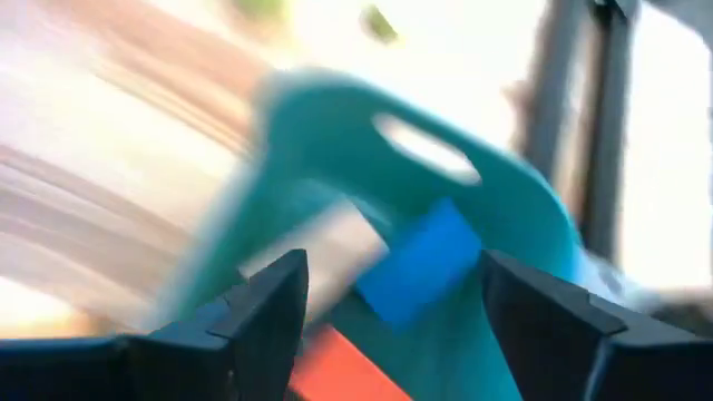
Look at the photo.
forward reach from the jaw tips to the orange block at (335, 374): 1.0 inches
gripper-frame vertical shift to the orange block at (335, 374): 2.8 inches down
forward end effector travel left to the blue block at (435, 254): 2.8 inches
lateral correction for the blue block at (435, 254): Right
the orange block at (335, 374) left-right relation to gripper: Left
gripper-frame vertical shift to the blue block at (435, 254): 1.4 inches down
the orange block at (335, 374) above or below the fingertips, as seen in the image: Below
